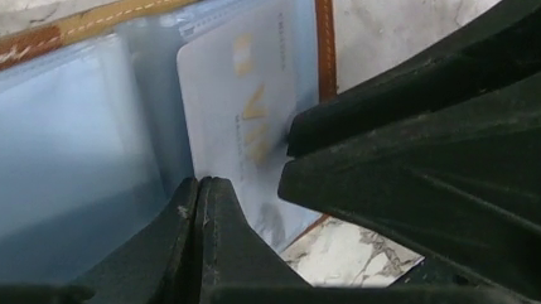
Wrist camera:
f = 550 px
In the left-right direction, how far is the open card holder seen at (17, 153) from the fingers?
3.9 centimetres to the left.
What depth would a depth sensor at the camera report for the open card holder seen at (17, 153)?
11.8 centimetres.
